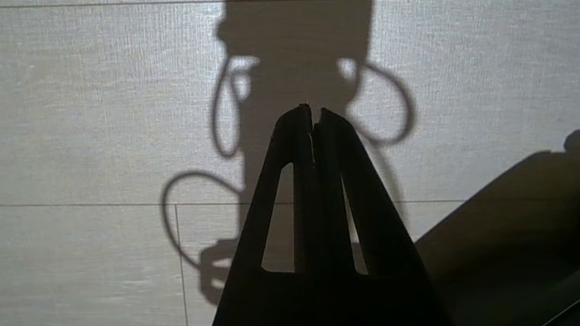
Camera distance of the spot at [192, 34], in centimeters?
roughly 44.2 centimeters
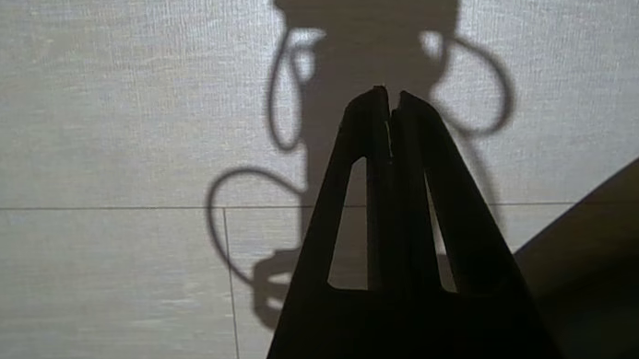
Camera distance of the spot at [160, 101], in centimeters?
roughly 47.5 centimeters
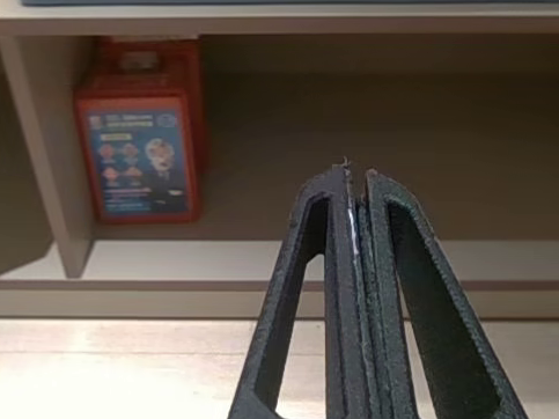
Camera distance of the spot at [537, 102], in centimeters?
roughly 120.7 centimeters
